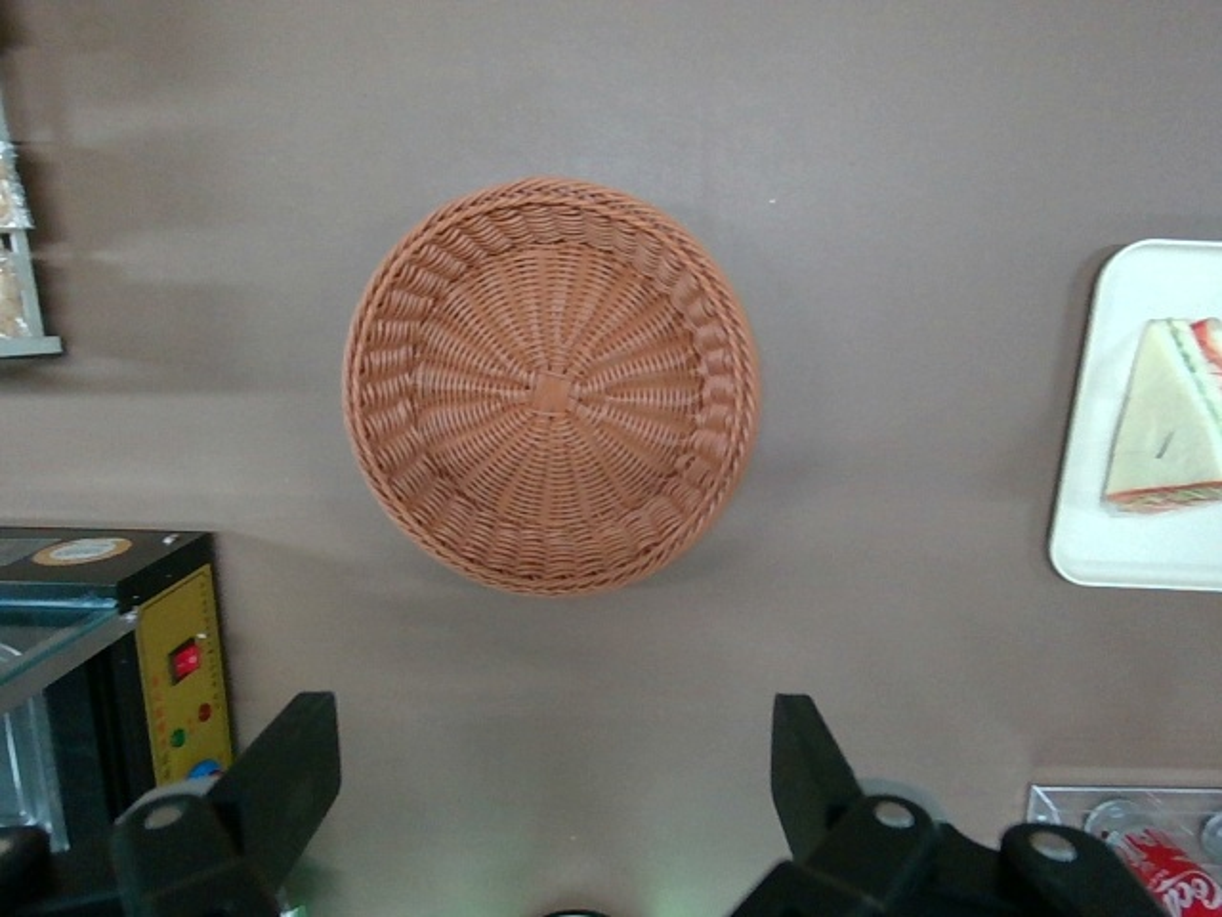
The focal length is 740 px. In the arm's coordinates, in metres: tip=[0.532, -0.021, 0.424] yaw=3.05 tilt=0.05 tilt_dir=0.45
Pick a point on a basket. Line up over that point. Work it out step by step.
Basket: at (550, 383)
Going straight down, the gripper lands at: (619, 434)
Gap right in the picture ≈ -0.051 m
Gap up in the picture ≈ 0.040 m
Picture right, in the arm's axes = (cos(yaw), sin(yaw)) = (cos(3.05), sin(3.05)) = (-0.996, 0.091)
Picture up, in the arm's axes = (-sin(yaw), cos(yaw)) = (-0.091, -0.996)
Move = gap right · picture right + gap up · picture up = -0.051 · (-0.996, 0.091) + 0.040 · (-0.091, -0.996) = (0.047, -0.044) m
Target = tip + move = (0.532, -0.021) + (0.047, -0.044) = (0.579, -0.065) m
Distance to move = √(0.047² + (-0.044)²) = 0.064 m
Lined up already (within 0.02 m)? 0.064 ≥ 0.02, so no
